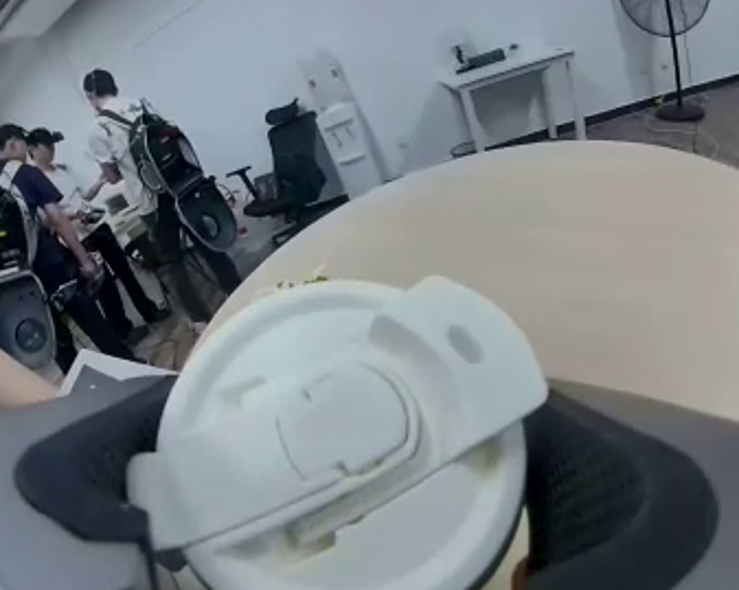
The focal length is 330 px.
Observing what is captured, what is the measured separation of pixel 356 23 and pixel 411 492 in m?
2.602

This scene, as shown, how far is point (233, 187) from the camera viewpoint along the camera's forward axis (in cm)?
253.3

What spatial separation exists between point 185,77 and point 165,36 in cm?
39.7

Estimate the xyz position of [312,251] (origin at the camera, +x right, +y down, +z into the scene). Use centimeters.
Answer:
(-12.0, -9.0, 68.8)

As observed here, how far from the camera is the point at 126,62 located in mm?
1954

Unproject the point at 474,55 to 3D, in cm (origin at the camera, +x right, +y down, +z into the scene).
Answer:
(79.8, -166.2, 193.3)

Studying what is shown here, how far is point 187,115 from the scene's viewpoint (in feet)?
7.432

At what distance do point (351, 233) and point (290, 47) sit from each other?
214.3cm

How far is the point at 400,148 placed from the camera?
239.6cm

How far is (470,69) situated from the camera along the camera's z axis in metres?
1.922

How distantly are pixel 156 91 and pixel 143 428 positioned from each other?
10.525ft

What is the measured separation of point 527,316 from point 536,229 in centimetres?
17.6

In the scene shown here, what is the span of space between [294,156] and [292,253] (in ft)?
5.674

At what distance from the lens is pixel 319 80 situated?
2.040 meters

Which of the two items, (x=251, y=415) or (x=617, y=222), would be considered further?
(x=617, y=222)

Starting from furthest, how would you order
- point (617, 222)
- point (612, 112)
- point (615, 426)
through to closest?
point (612, 112), point (617, 222), point (615, 426)

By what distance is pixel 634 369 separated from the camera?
27.8 centimetres

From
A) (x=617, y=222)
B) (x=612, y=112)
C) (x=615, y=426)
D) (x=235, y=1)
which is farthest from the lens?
(x=612, y=112)

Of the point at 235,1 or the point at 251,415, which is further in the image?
the point at 235,1

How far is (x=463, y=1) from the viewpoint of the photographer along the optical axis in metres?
1.692

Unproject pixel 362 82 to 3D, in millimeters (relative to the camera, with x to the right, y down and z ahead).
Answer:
(-28, -1537, 2090)

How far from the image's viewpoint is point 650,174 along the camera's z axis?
0.450 m
